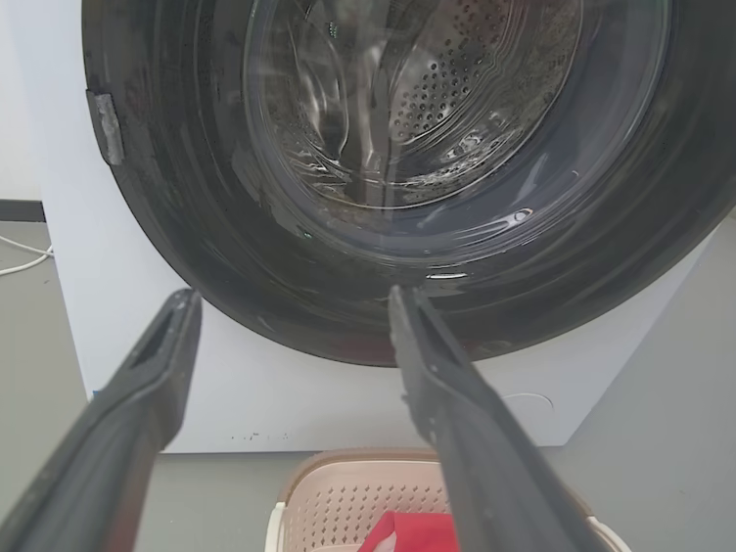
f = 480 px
Q1. How far back from the lens is the basket at 347,507 in meters? Format: JSON
A1. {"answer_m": 0.517}

Q2. Report the depth value at point 85,107. I need it in meters. Format: JSON
A2. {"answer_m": 0.312}

Q3. Which sits closer to the camera, point 61,114 or point 272,434, in this frame? Format: JSON
A3. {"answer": "point 61,114"}

Q4. Camera-wise, point 271,376 or point 591,99, which is closer? Format: JSON
A4. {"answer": "point 591,99"}

Q5. Report the point-to-point distance between point 642,272 and point 61,114. I need it in meters. Format: JSON
A5. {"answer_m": 0.488}

Q6. Work out how far point 642,272 is from the camera's viewpoint. I need it in meters. Format: JSON
A6. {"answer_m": 0.449}

Q7. If I'm looking through this camera, how far away is point 519,126 in meters? Format: JSON
A7. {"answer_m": 0.450}

